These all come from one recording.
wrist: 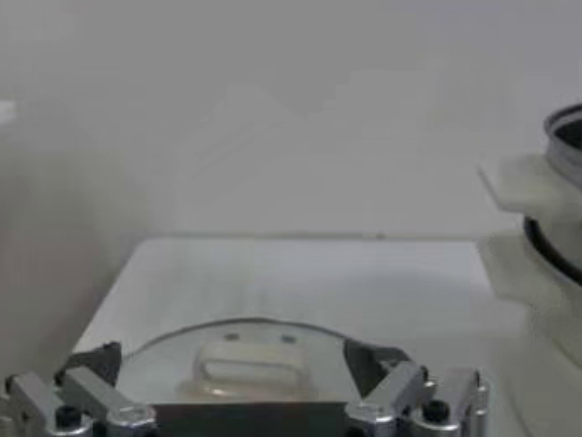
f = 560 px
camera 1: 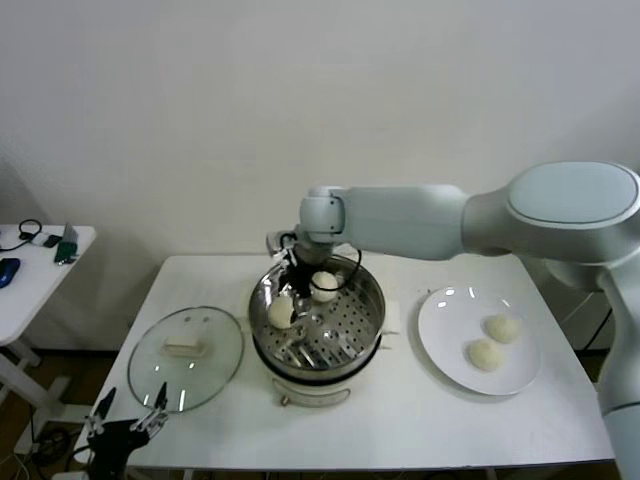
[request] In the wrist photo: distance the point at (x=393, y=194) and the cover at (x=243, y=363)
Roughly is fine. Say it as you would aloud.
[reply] Four hundred millimetres
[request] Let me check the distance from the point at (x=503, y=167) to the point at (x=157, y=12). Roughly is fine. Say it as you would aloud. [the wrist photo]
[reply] Four hundred fifty-six millimetres
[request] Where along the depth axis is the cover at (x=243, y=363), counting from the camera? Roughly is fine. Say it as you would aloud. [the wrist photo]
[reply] Three hundred ninety-seven millimetres
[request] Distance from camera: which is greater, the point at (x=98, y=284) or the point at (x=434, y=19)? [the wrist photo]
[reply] The point at (x=98, y=284)
